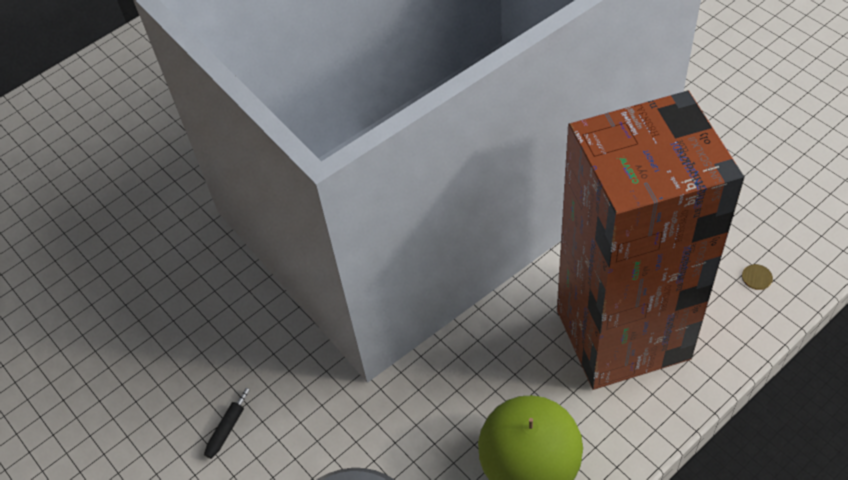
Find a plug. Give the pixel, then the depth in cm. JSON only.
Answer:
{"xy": [225, 426], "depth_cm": 67.6}

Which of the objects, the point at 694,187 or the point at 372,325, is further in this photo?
the point at 372,325

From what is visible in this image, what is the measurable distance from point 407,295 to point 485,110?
14.3 centimetres

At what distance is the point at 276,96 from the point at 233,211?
3.57 inches

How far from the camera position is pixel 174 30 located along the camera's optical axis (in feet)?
1.96

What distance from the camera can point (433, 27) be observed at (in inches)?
31.81

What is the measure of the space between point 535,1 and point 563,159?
18.4 centimetres

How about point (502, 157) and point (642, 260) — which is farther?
point (502, 157)

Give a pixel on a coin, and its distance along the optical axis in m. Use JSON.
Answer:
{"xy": [757, 277], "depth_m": 0.722}

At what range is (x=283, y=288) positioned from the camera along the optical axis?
0.75 meters

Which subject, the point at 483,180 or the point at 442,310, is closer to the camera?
the point at 483,180

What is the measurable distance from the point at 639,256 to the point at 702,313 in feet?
0.34

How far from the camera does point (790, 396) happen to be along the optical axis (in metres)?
1.52

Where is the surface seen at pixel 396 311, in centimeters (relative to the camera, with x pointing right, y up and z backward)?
(-1.8, -4.7, -66.1)

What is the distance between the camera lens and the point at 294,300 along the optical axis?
74.3 cm

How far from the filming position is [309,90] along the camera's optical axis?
29.93 inches

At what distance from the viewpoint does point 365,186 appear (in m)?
0.55

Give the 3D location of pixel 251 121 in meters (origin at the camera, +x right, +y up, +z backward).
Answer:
(-0.095, 0.065, -0.555)

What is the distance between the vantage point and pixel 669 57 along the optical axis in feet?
2.24
